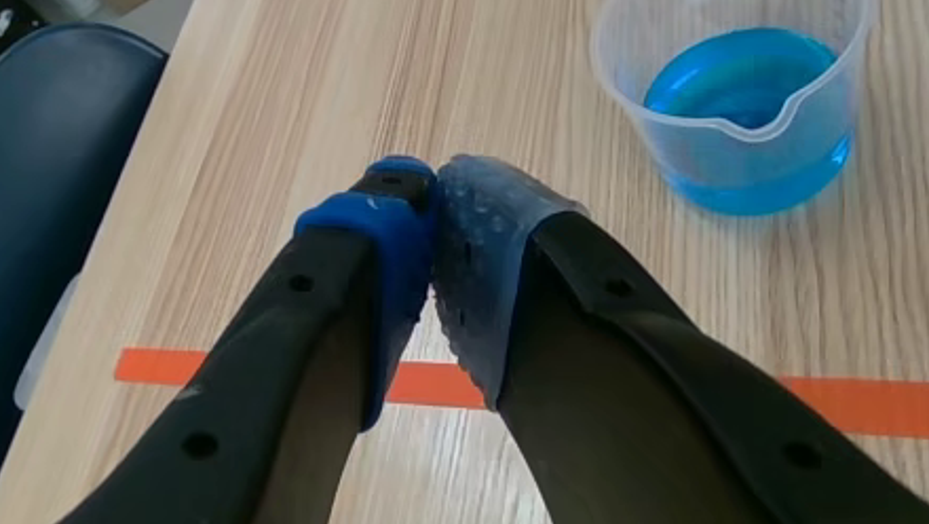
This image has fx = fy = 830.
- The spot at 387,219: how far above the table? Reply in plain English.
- The spot at 387,219 is 9.7 inches above the table.
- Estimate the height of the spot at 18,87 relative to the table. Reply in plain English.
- Measured up from the table, the spot at 18,87 is at 2.2 inches.
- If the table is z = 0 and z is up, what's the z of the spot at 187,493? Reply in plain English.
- Relative to the table, the height of the spot at 187,493 is 10.8 inches.
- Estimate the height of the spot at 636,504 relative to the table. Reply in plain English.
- The spot at 636,504 is 9.5 inches above the table.
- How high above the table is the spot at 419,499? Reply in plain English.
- Measured up from the table, the spot at 419,499 is at 0.0 inches.
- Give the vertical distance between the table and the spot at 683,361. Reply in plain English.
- Relative to the table, the height of the spot at 683,361 is 9.8 inches.
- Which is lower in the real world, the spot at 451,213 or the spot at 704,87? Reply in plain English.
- Of the spot at 451,213 and the spot at 704,87, the spot at 704,87 is lower.
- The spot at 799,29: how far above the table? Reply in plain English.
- Measured up from the table, the spot at 799,29 is at 1.6 inches.
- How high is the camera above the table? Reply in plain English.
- The camera is 12.8 inches above the table.
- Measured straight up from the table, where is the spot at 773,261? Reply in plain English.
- Measured up from the table, the spot at 773,261 is at 0.0 inches.
